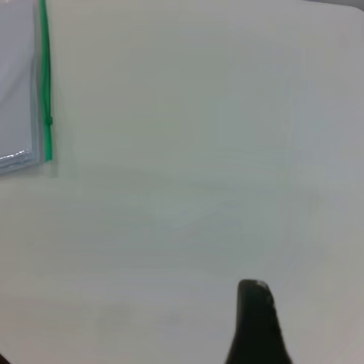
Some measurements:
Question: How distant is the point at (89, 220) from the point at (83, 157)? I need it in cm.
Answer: The point at (83, 157) and the point at (89, 220) sit about 8.4 cm from each other.

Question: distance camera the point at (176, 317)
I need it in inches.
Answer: The distance from the camera to the point at (176, 317) is 17.9 in.

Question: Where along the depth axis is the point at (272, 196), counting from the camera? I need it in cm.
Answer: The point at (272, 196) sits 53.1 cm from the camera.

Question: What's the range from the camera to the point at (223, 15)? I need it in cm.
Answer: From where the picture was taken, the point at (223, 15) is about 69.1 cm away.

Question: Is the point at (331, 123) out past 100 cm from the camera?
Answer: No

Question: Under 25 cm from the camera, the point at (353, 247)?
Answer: No

